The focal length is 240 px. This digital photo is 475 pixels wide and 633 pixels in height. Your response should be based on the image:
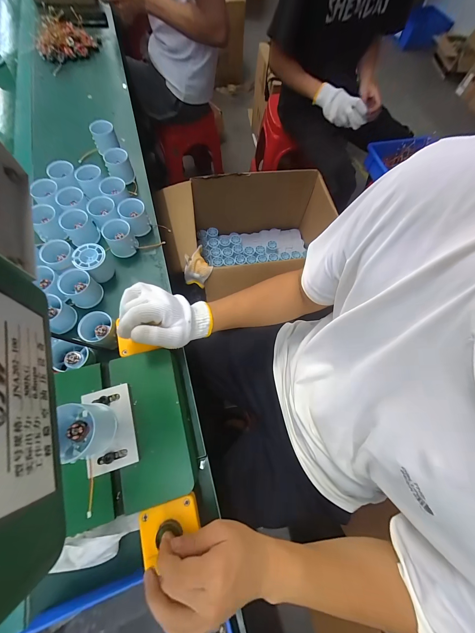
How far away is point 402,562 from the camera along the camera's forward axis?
317mm

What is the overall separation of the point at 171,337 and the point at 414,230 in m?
0.301

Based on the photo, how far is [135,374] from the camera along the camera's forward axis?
0.346 metres

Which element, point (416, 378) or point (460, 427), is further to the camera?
point (416, 378)

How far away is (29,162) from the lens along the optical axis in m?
0.607

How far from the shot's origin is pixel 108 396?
0.327 meters

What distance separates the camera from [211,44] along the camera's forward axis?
906 millimetres

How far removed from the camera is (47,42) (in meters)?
0.731

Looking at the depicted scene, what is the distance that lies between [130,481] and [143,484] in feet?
0.050

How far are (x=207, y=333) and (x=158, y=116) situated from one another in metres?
1.215

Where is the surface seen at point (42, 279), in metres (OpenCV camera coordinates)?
(-0.339, -0.063, 0.424)

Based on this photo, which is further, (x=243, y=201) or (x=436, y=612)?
(x=243, y=201)

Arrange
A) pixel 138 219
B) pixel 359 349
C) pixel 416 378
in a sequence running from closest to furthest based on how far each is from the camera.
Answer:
pixel 416 378
pixel 359 349
pixel 138 219

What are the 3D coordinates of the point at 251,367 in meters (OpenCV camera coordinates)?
(0.034, 0.125, 0.602)

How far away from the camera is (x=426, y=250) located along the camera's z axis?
8.54 inches

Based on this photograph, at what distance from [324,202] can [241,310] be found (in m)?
1.071

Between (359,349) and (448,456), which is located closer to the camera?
(448,456)

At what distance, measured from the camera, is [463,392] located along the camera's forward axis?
20.2 centimetres

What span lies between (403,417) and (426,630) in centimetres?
25.9

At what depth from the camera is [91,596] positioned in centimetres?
29.8

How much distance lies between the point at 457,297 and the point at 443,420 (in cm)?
11.2

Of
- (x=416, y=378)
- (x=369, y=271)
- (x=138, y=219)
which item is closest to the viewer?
(x=416, y=378)

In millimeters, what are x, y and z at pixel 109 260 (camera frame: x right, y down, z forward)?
(-255, -112, 487)
